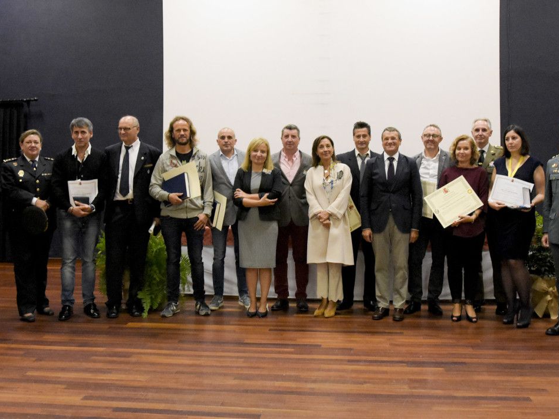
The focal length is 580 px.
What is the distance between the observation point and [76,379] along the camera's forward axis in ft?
9.37

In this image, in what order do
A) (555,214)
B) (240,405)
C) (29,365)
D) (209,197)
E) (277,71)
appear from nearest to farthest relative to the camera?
(240,405) → (29,365) → (555,214) → (209,197) → (277,71)

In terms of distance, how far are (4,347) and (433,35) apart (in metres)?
5.68

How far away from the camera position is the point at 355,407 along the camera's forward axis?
8.06ft

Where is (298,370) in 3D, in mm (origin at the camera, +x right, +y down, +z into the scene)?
(99, 834, 2981)

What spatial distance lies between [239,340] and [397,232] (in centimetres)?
142

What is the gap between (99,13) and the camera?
7829 mm

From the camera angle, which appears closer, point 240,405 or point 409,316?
point 240,405

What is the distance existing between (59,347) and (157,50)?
5.08 meters

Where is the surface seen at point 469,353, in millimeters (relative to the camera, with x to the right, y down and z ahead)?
(1086, 828, 3287)

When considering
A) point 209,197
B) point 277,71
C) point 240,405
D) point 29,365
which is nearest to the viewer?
point 240,405

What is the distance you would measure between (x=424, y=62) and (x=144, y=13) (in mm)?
3697

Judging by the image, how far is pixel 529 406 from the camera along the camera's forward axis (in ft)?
8.03

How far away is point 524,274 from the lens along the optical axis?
13.1 ft

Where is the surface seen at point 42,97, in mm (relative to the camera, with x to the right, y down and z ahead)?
(-3273, -1549, 7999)

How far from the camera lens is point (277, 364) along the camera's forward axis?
10.1 feet

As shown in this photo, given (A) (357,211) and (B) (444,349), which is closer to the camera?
(B) (444,349)

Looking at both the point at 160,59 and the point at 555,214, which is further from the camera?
the point at 160,59

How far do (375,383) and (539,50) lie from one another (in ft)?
18.9

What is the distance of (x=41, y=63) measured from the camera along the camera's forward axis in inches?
315

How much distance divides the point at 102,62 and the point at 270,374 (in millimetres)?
6140

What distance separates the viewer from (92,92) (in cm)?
788

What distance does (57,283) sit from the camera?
5.95 meters
